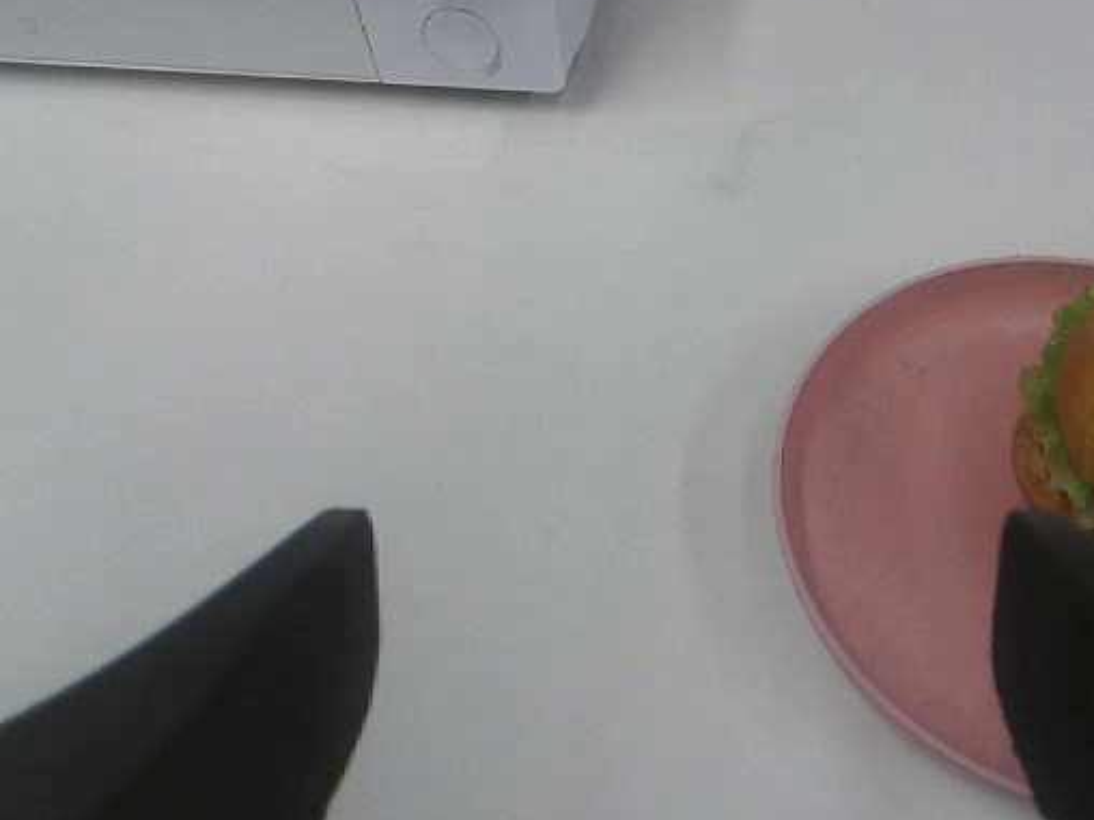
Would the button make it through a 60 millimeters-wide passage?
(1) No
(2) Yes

(2) Yes

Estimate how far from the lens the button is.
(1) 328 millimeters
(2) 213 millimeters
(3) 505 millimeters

(3) 505 millimeters

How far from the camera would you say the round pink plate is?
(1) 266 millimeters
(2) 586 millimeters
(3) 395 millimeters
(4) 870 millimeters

(3) 395 millimeters

